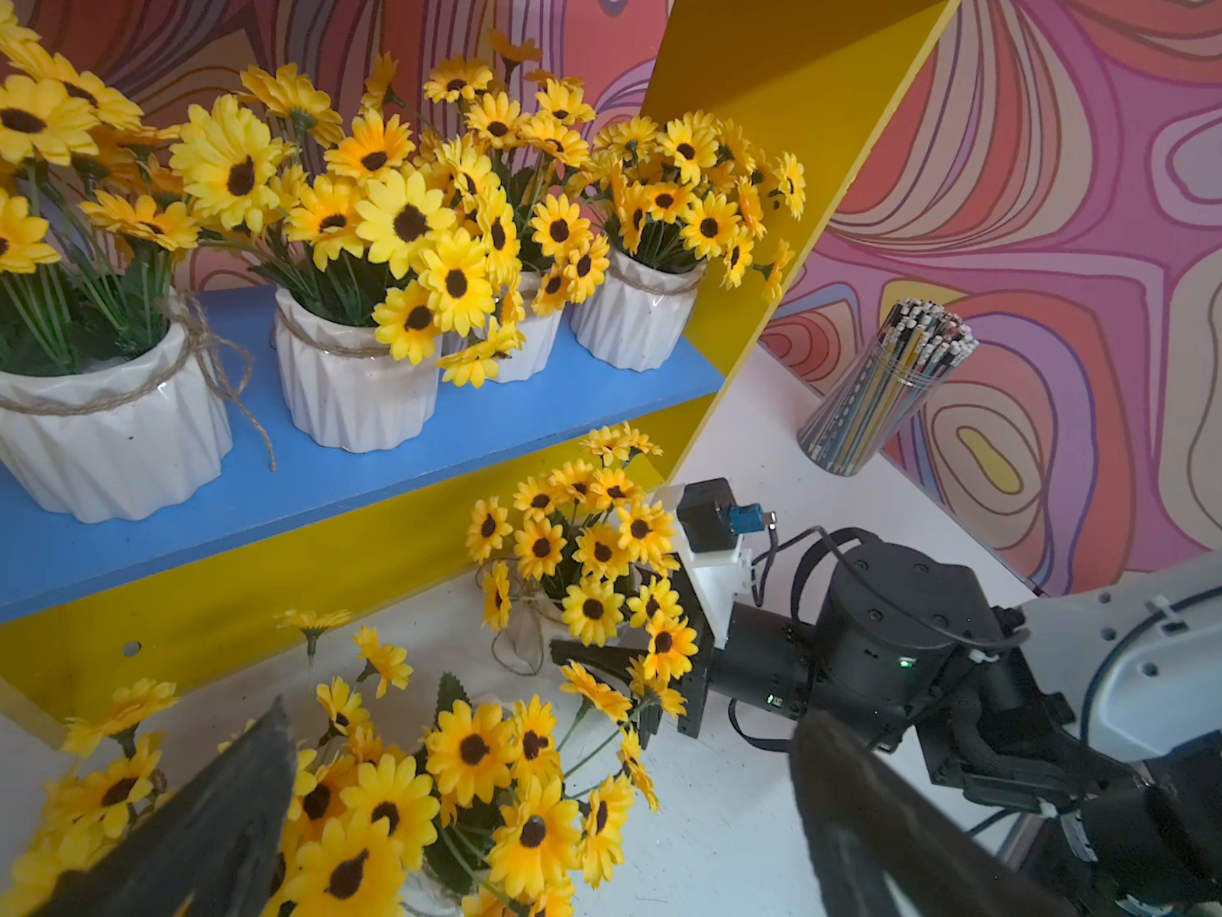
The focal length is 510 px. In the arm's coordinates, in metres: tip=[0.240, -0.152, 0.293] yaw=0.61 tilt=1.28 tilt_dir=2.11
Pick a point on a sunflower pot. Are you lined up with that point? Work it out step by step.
Sunflower pot: pixel (361, 399)
Where the gripper would land if lowered vertically: (441, 890)
Error right in the picture ≈ -0.075 m
Error up in the picture ≈ 0.182 m
Picture right, in the arm's axes = (cos(yaw), sin(yaw)) = (cos(0.61), sin(0.61)) = (0.820, 0.573)
Picture up, in the arm's axes = (-sin(yaw), cos(yaw)) = (-0.573, 0.820)
Move = error right * picture right + error up * picture up = -0.075 * (0.820, 0.573) + 0.182 * (-0.573, 0.820) = (-0.166, 0.106) m
New position = tip + move = (0.240, -0.152) + (-0.166, 0.106) = (0.074, -0.046) m
Distance to move = sqrt((-0.166)^2 + 0.106^2) = 0.197 m
Lined up (within 0.02 m)? 0.197 >= 0.02, so no
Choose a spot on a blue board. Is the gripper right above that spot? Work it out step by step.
Blue board: pixel (25, 558)
Where the gripper would land if lowered vertically: (441, 890)
Error right in the picture ≈ -0.200 m
Error up in the picture ≈ 0.098 m
Picture right, in the arm's axes = (cos(yaw), sin(yaw)) = (cos(0.61), sin(0.61)) = (0.820, 0.573)
Picture up, in the arm's axes = (-sin(yaw), cos(yaw)) = (-0.573, 0.820)
Move = error right * picture right + error up * picture up = -0.200 * (0.820, 0.573) + 0.098 * (-0.573, 0.820) = (-0.220, -0.034) m
New position = tip + move = (0.240, -0.152) + (-0.220, -0.034) = (0.020, -0.186) m
Distance to move = sqrt((-0.220)^2 + (-0.034)^2) = 0.223 m
Lined up (within 0.02 m)? 0.223 >= 0.02, so no
